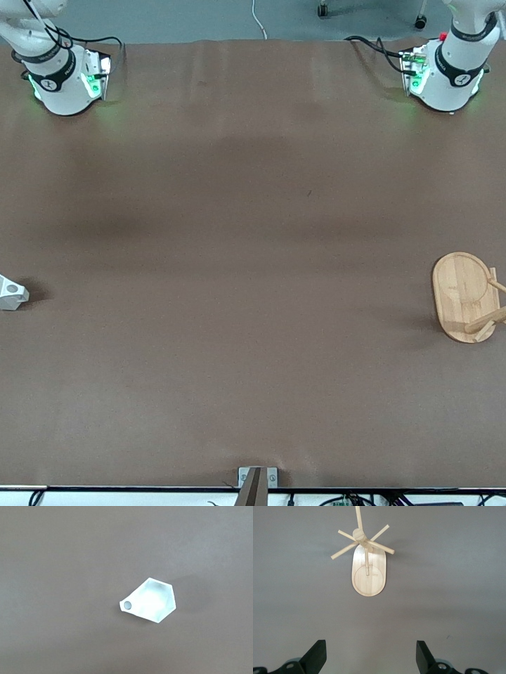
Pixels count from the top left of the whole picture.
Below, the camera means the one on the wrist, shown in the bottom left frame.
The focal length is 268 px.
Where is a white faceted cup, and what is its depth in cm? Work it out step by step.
Pixel: (149, 600)
Edge pixels: (132, 593), (175, 608)
Size in pixels = sqrt((175 - 132)^2 + (608 - 593)^2) = 46 px
True size ≈ 10.2 cm
Depth = focal length * true size / size in pixels = 268 * 10.2 / 46 = 59.4 cm
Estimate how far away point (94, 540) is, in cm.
60.4
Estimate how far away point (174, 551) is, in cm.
61.2
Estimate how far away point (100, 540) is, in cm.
60.8
